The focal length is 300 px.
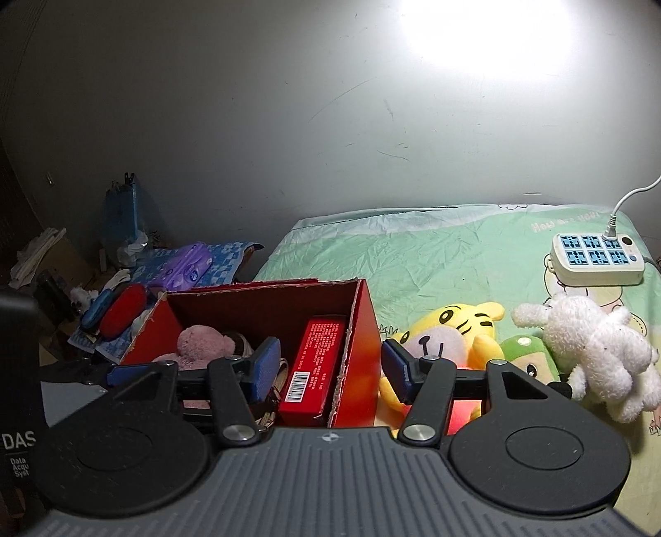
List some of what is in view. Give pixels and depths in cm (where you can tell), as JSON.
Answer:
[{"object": "white fluffy plush", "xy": [599, 355]}, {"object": "white power strip", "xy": [597, 258]}, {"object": "green plush", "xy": [527, 359], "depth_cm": 23.5}, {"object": "yellow tiger plush", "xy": [450, 343], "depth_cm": 27.1}, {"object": "wrinkled green bedsheet", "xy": [434, 256], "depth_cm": 49.6}]

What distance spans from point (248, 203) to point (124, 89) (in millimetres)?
542

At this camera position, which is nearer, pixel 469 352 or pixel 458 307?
pixel 469 352

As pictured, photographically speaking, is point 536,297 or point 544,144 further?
point 544,144

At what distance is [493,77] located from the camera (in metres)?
0.396

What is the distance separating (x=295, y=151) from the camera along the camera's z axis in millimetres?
629

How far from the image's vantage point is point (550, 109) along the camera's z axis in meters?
0.387

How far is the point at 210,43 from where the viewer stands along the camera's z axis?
49.9 centimetres

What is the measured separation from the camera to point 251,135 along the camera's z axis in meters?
0.634

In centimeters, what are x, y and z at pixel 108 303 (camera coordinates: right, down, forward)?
(-61.5, 9.7, 68.4)

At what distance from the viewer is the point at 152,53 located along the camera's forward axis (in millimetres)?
538

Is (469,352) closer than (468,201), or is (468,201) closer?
(469,352)

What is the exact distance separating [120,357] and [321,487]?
27.42 inches

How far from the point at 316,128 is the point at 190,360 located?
0.486 m

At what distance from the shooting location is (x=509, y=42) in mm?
342

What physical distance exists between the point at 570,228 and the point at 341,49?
526 mm

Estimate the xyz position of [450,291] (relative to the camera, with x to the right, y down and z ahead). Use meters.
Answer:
(0.173, 0.034, 0.428)

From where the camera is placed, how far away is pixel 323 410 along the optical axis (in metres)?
0.249
